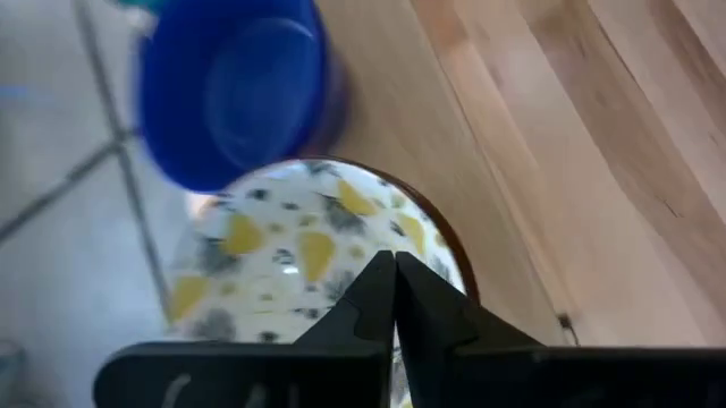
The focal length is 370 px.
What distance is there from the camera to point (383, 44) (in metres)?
0.199

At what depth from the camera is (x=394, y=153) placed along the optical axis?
0.196 m

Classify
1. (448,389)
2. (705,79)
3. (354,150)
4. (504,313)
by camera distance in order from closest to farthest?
(448,389) < (504,313) < (354,150) < (705,79)

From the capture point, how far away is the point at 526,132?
0.303 m

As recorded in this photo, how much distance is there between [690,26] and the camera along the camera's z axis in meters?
0.259

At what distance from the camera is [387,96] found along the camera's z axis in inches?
7.80

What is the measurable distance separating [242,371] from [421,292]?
49mm

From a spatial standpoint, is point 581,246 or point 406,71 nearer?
point 406,71

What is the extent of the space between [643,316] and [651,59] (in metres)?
0.191

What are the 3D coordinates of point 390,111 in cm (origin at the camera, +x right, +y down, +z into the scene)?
(1.4, -5.1, 19.7)

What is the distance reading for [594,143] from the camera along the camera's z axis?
0.931 ft

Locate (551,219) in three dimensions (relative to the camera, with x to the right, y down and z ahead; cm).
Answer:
(15.1, 1.0, 29.6)

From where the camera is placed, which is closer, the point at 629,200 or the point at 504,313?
the point at 504,313

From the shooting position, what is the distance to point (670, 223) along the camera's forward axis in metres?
0.265

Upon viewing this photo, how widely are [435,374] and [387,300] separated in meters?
0.016

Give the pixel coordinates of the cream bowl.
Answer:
(285, 255)

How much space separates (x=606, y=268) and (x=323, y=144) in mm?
237

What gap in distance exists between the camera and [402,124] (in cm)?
19.5
